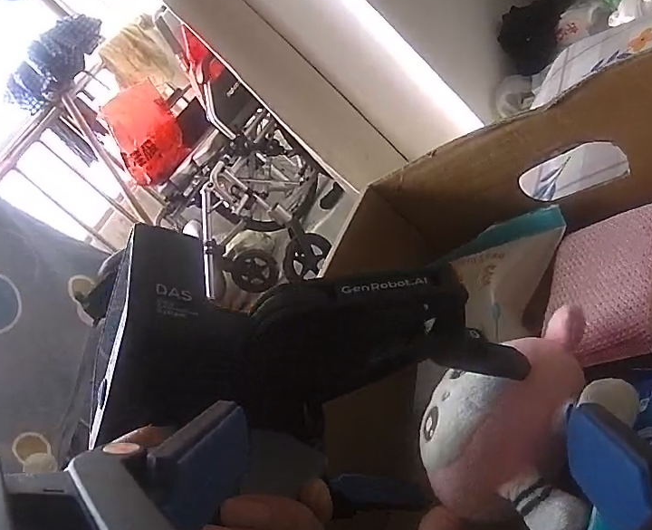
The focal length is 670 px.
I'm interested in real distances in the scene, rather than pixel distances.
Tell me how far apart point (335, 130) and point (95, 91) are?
1.209m

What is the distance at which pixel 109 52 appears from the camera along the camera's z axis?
8.129 feet

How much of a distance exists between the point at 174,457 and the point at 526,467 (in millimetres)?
207

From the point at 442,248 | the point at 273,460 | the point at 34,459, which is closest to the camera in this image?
the point at 273,460

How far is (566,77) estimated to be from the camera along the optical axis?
0.628 m

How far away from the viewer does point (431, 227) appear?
490 mm

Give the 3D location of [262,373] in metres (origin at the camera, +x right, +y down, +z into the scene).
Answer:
(-0.026, 0.043, 0.268)

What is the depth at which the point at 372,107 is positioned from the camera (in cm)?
171.9

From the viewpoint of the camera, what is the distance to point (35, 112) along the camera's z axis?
7.281ft

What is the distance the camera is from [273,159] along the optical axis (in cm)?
192.6

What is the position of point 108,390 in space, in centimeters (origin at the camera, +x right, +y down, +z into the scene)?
(-8.7, 4.9, 25.7)

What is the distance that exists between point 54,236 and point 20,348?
40.9 centimetres

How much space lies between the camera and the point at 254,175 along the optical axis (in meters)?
1.900

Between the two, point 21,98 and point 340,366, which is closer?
point 340,366

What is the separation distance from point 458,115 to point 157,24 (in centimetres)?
125.2

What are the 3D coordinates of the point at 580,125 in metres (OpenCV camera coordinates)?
(0.144, -0.080, 0.363)

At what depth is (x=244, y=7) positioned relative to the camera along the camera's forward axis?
159.2cm

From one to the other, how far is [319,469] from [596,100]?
0.244 m

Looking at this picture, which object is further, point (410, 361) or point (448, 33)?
point (448, 33)

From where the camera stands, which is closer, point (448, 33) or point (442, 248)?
point (442, 248)

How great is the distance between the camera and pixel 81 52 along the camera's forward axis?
2126 millimetres

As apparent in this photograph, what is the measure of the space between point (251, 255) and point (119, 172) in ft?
2.006

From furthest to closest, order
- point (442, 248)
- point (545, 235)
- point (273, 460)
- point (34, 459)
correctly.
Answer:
point (34, 459)
point (442, 248)
point (545, 235)
point (273, 460)
